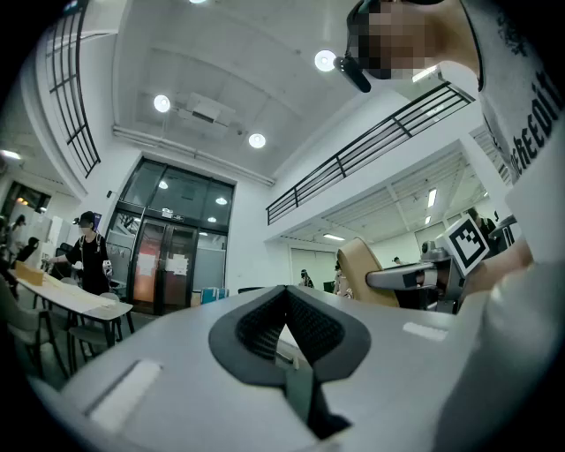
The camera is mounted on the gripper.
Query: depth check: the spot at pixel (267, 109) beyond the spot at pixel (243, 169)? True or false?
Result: false
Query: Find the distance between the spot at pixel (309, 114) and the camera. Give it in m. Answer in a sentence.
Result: The spot at pixel (309, 114) sits about 3.54 metres away.
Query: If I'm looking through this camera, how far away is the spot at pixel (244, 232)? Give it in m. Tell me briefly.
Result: Depth: 4.07 metres.
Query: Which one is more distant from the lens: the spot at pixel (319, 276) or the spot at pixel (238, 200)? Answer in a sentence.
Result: The spot at pixel (319, 276) is the more distant one.
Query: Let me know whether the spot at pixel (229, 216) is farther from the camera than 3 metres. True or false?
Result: true
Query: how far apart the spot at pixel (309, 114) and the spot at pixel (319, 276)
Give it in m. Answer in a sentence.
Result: That's roughly 6.18 metres.
